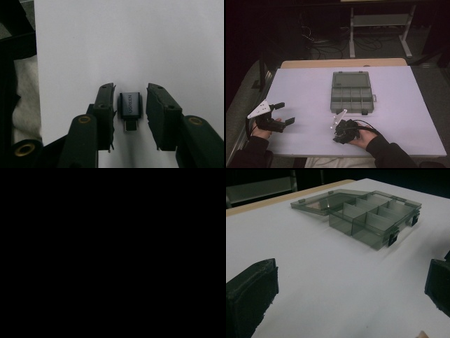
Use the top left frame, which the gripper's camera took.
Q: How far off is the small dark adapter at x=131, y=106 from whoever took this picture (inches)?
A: 4.1 in.
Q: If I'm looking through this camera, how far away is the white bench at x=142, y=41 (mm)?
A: 125 mm.
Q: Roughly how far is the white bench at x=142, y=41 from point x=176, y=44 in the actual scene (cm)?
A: 2.8 cm.
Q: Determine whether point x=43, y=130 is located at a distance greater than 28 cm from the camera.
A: No.
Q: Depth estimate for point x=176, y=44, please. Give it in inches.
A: 4.8 in.
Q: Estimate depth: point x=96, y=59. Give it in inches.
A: 4.9 in.
